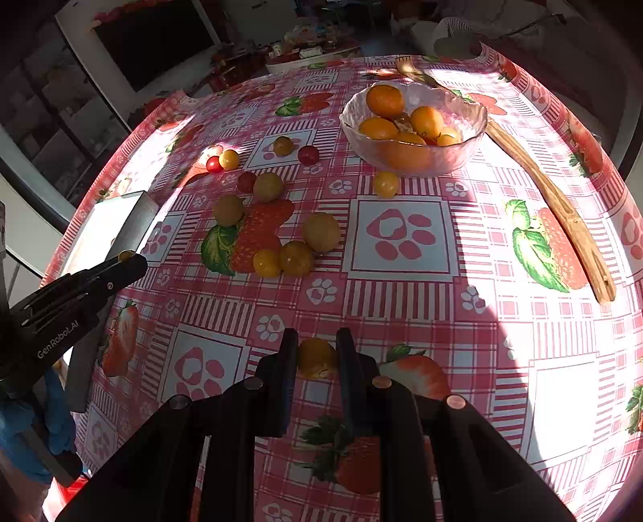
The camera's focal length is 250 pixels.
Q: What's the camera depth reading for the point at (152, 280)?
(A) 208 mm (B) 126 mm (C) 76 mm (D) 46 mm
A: A
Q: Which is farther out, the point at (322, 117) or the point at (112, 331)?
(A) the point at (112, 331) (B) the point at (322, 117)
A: B
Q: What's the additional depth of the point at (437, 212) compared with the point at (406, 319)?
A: 27 mm
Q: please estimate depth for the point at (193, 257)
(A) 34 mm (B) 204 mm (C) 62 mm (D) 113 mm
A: B
